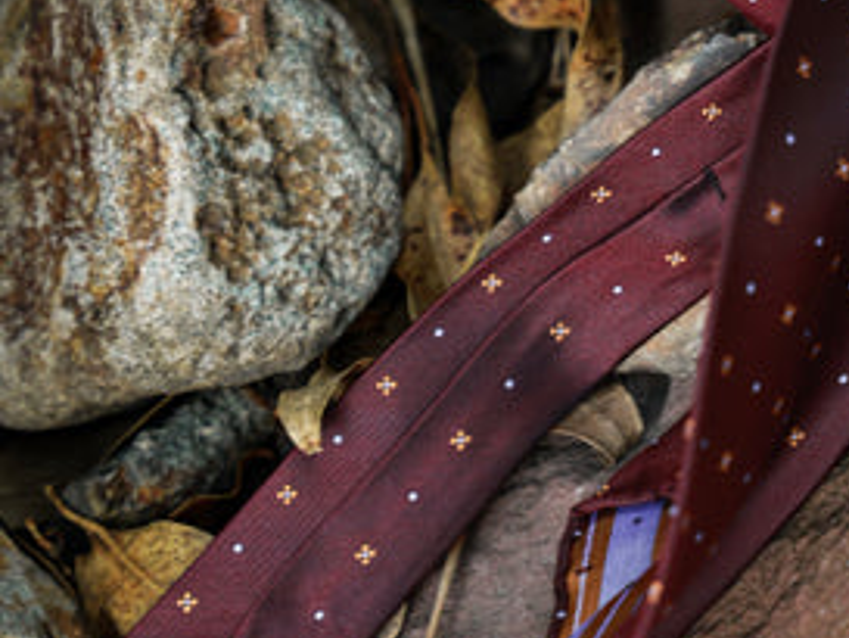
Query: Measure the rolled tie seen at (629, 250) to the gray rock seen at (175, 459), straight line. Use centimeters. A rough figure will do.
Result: roughly 15 cm
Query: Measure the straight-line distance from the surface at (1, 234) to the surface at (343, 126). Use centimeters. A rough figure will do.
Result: About 10 cm apart.
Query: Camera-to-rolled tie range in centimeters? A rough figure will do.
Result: Maybe 75 cm.
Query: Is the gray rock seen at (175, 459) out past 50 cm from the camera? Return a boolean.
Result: true
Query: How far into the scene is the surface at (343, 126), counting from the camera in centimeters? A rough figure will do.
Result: Its depth is about 75 cm.
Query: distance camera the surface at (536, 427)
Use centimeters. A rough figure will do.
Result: The depth is 74 cm.
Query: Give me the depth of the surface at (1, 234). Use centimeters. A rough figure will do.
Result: That's 74 cm.
